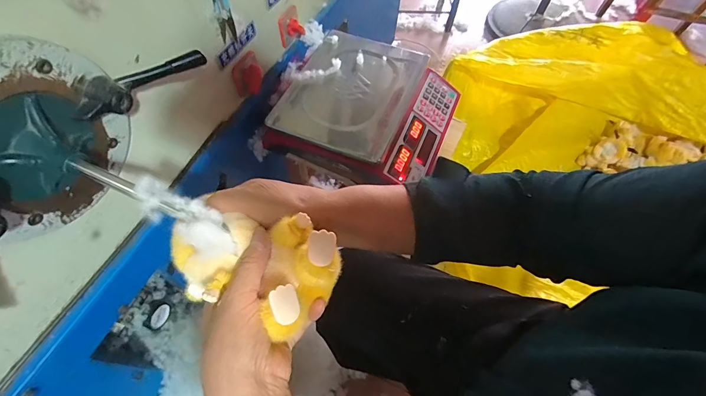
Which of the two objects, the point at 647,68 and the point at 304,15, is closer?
the point at 304,15

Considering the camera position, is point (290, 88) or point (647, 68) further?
point (647, 68)

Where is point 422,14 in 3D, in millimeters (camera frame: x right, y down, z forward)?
(316, -838, 1594)

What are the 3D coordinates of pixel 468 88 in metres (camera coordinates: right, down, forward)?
(0.441, -0.417, 1.331)

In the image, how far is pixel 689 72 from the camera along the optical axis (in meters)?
1.233

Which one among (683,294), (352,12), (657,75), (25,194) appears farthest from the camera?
(352,12)

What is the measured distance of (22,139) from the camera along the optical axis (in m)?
0.321

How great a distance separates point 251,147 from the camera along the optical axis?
0.673 m

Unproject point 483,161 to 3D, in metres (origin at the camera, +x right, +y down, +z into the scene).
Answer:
(0.448, -0.126, 1.198)

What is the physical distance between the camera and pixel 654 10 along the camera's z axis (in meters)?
1.327

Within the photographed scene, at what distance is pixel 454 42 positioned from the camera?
160.6 centimetres

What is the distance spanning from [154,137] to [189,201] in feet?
0.912

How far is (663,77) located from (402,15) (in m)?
1.016

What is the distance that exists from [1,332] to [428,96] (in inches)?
28.80

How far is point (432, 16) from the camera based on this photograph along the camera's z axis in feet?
5.232

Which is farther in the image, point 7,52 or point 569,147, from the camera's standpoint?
point 569,147

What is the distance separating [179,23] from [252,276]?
1.258 ft

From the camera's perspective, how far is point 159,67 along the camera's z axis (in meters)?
0.395

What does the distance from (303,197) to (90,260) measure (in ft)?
1.152

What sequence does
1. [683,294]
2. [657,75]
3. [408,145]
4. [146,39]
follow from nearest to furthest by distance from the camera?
1. [683,294]
2. [146,39]
3. [408,145]
4. [657,75]

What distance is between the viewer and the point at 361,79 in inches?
26.59

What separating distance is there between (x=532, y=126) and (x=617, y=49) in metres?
0.423

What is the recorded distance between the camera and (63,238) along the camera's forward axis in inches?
16.32
